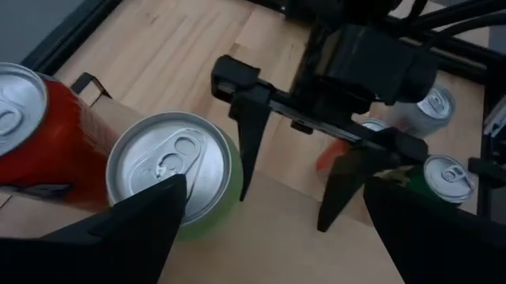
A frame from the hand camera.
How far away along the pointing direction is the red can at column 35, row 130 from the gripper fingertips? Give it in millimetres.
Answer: 16 mm
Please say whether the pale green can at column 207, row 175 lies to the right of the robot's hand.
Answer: no
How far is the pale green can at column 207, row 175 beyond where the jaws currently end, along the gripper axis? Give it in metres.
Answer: 0.006 m
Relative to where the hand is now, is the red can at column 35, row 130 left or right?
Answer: left
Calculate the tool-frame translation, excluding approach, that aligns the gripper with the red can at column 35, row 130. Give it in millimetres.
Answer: left 112 mm and up 21 mm
